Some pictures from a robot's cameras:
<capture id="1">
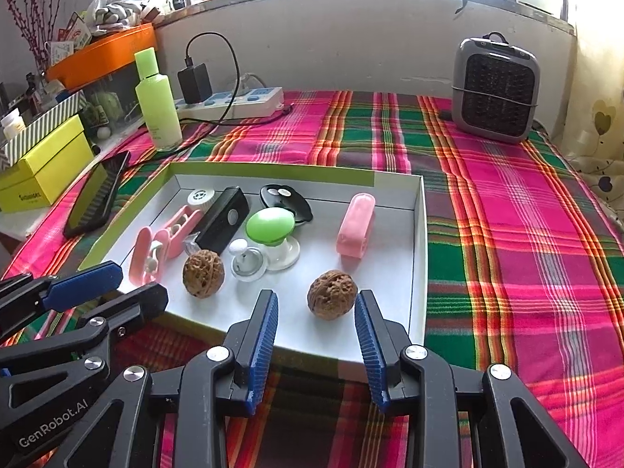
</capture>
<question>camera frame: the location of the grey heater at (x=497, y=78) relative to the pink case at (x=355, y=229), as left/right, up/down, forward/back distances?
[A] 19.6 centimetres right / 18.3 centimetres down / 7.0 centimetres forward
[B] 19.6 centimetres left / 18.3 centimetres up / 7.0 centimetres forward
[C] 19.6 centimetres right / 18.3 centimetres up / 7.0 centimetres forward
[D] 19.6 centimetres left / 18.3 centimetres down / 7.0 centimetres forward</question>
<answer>C</answer>
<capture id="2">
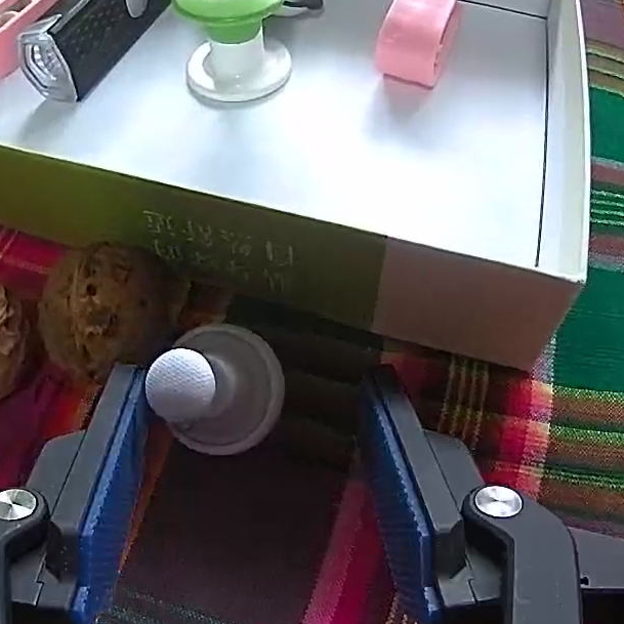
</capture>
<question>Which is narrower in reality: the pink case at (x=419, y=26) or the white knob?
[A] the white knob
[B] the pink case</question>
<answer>A</answer>
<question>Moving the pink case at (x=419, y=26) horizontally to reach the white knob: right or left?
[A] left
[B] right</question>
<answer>A</answer>
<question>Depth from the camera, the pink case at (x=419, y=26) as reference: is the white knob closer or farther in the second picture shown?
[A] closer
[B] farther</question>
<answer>A</answer>
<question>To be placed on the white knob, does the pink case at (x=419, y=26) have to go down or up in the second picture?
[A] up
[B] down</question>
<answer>B</answer>
